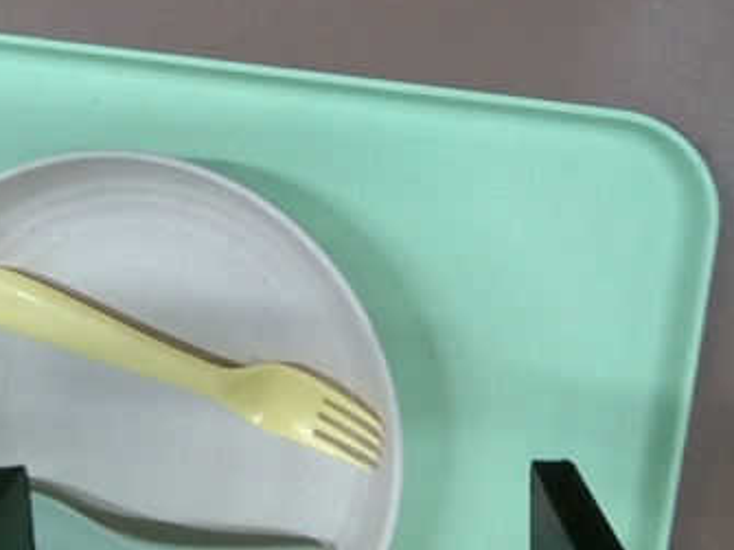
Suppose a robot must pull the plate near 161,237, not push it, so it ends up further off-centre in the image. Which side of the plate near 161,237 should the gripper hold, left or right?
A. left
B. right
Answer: A
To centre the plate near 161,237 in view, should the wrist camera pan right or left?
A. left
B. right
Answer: A
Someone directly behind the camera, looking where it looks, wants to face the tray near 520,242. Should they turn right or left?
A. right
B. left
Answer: A
